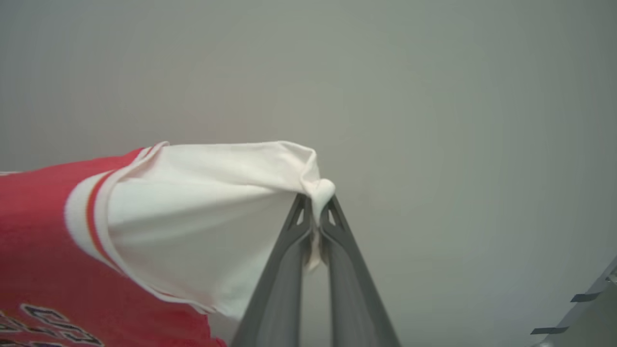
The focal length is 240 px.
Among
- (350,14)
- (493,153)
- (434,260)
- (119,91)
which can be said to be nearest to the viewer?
(350,14)

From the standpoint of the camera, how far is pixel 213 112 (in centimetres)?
21.9

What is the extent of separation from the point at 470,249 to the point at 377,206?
148 millimetres

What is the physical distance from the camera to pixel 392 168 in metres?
0.245

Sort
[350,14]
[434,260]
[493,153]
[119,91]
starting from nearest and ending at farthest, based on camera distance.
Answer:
[350,14], [119,91], [493,153], [434,260]

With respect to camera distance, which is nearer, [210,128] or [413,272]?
[210,128]

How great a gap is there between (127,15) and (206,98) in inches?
3.59

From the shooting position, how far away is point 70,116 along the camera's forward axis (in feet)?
0.718

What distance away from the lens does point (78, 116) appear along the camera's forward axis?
0.717 ft

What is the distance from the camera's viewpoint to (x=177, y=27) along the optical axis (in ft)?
0.647

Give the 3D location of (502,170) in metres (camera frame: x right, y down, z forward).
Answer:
(0.209, -0.002, 0.246)

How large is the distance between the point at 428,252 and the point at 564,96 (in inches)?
9.03

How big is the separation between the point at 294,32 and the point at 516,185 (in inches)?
11.20

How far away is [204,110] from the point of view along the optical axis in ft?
0.717

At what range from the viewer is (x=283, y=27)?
0.653 ft

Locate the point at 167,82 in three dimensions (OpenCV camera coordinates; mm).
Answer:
(-125, -81, 208)

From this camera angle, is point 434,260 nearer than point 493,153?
No

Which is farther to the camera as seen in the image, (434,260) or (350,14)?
(434,260)

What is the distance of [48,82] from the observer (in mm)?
218

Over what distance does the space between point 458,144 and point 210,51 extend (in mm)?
249

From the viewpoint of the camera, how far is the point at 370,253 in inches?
11.81

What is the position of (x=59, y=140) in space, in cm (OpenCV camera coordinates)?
(-25.0, -3.3, 22.7)

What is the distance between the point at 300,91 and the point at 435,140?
0.461 ft
